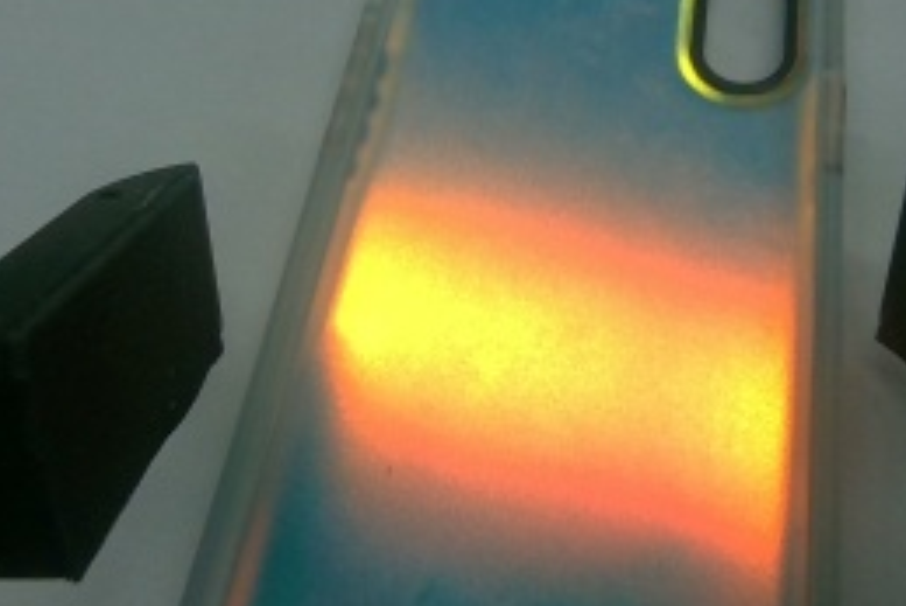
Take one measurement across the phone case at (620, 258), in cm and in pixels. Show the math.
Physical size ≈ 7.7 cm
Edges: (293, 251), (835, 263)
Size in the image = √((835 - 293)² + (263 - 251)²) = 542 px
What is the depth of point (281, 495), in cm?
9.9
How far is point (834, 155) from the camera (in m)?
0.110
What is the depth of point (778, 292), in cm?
10.3
